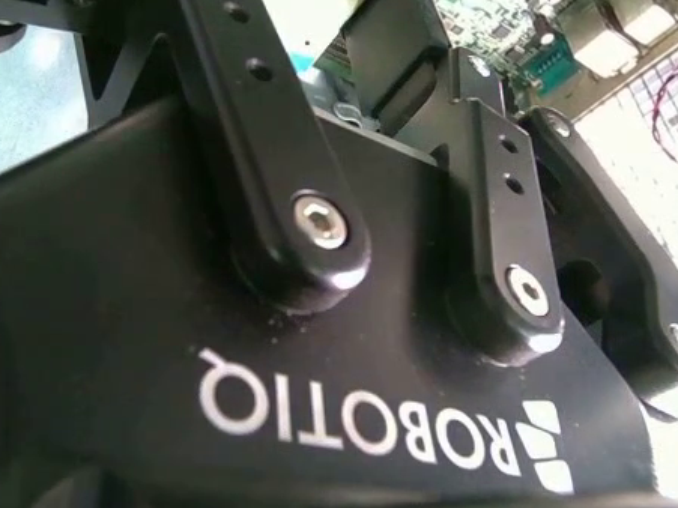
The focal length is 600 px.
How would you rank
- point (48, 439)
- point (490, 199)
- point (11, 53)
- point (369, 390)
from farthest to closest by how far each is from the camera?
point (11, 53), point (490, 199), point (369, 390), point (48, 439)

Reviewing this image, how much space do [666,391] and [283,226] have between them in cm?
7.8

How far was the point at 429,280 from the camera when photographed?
0.296 feet

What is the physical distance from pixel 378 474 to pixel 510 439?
0.023 metres

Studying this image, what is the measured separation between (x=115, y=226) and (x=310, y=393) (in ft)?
0.097

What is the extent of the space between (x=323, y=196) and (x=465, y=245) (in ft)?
0.088

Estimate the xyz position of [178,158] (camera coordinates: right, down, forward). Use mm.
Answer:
(-22, -13, 78)

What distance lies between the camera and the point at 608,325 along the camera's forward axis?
4.66 inches

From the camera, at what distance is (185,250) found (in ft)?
0.231

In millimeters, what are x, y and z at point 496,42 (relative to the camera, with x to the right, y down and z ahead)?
(75, -102, 288)

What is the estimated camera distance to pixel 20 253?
0.060 metres

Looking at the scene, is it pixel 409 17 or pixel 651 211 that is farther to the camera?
pixel 651 211

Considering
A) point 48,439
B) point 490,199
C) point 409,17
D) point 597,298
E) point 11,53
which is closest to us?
point 48,439

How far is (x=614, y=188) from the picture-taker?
0.435 ft

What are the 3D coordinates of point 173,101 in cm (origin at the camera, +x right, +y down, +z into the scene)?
(-2.4, -2.2, 8.4)

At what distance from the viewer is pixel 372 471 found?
0.220ft

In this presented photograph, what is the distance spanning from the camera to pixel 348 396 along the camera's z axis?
0.232 ft

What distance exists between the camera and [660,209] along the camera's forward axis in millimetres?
242

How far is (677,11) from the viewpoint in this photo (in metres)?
0.255

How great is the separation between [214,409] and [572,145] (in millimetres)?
107

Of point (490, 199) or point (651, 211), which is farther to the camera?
point (651, 211)

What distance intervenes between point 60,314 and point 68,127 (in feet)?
0.524

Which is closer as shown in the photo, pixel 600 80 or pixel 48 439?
pixel 48 439
